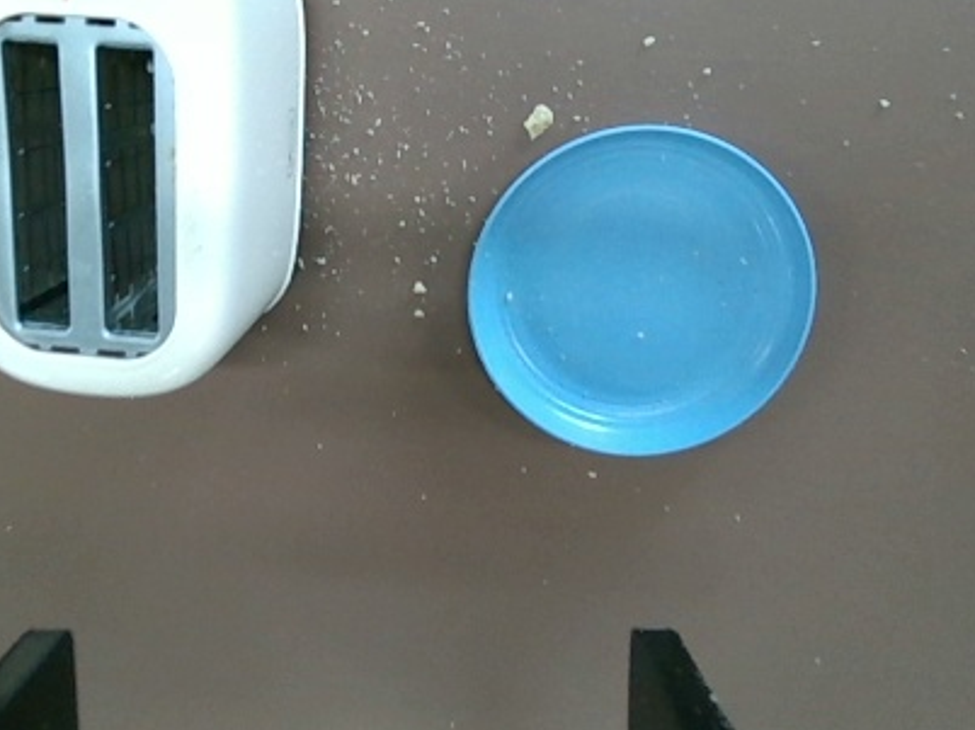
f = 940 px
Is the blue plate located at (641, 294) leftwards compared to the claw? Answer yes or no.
No.
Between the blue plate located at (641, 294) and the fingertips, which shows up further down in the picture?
The fingertips.
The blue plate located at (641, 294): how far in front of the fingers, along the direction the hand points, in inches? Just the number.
15.8
